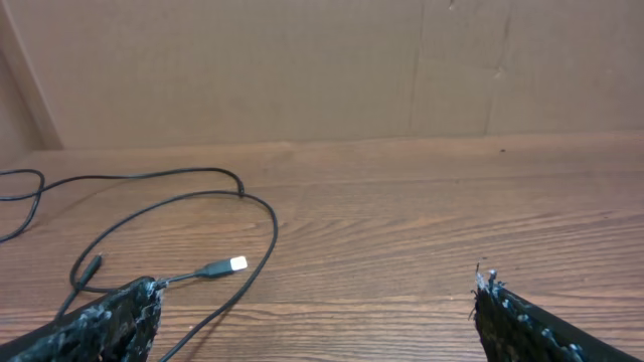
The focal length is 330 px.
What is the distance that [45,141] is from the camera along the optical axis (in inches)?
24.70

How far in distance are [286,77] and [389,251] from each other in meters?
0.36

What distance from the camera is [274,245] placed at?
369mm

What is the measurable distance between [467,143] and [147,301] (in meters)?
0.60

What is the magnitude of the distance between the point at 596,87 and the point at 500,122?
0.560 ft

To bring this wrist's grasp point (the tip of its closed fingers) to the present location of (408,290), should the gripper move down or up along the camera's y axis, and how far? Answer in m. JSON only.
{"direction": "down", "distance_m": 0.068}

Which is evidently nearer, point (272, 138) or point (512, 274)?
point (512, 274)

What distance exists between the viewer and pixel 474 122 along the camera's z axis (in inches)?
24.13

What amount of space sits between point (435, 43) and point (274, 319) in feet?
1.63

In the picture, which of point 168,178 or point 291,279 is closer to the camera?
point 291,279

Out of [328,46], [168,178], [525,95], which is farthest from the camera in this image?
[525,95]

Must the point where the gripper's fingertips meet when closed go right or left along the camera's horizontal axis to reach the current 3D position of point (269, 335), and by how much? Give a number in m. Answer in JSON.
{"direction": "left", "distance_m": 0.044}

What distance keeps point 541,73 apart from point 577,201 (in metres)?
0.27

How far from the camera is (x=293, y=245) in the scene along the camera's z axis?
36.8cm

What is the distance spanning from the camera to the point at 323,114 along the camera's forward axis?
0.60 m

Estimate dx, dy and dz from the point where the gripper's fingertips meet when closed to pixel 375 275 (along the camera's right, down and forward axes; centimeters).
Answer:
(5.4, 5.9, 23.1)

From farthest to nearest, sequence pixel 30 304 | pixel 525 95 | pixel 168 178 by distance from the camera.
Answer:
pixel 525 95
pixel 168 178
pixel 30 304

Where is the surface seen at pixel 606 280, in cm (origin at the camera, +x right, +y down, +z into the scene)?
(27.0, 9.4, 30.8)

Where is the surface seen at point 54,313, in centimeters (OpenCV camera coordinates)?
(-24.8, 12.2, 29.9)

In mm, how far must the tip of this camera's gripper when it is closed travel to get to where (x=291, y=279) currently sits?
240

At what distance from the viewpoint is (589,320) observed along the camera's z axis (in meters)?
0.27

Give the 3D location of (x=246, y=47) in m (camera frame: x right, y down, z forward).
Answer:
(-0.129, -0.225, 0.546)

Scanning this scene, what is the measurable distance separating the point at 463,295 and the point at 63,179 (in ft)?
1.99

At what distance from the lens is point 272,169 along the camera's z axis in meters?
0.53

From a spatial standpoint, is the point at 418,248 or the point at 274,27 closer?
the point at 418,248

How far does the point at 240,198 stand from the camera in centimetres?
45.6

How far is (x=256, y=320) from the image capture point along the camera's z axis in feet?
0.93
